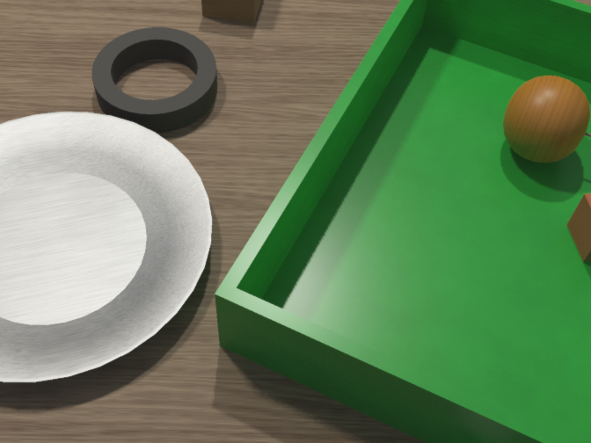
(1) So how far away from us is the plate at x=48, y=246 in this picture?
A) 0.59 meters B) 1.07 meters
Solution: A
(2) Let me know the depth of pixel x=171, y=424.
A) 0.52 meters B) 1.06 meters C) 0.74 meters D) 1.51 meters
Solution: A
(3) Check whether the distance from the camera to pixel x=50, y=219 is below 1 meter.
A) Yes B) No
Solution: A
(4) In terms of distance from the camera, does pixel x=48, y=173 exceed pixel x=189, y=377?
A) Yes B) No
Solution: A
(5) distance from pixel x=98, y=422 to the plate at x=48, y=246?
A) 0.15 meters B) 0.02 meters C) 0.08 meters D) 0.04 meters
Solution: A
(6) Tell me how far into the scene pixel x=11, y=440 sits, measured from the camera.
A) 0.31 meters B) 0.51 meters
Solution: B
(7) Distance between pixel x=48, y=173 and pixel x=50, y=219 please
A) 0.03 meters B) 0.01 meters C) 0.02 meters D) 0.05 meters
Solution: D
